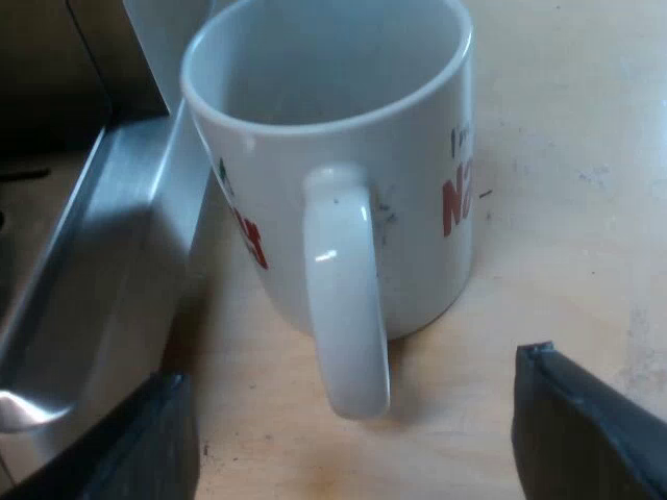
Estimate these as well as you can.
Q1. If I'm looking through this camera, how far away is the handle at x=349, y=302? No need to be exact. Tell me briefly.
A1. Around 15 centimetres.

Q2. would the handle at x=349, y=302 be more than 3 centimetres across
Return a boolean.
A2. false

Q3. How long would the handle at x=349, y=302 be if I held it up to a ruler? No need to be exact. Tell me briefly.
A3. 7 centimetres end to end.

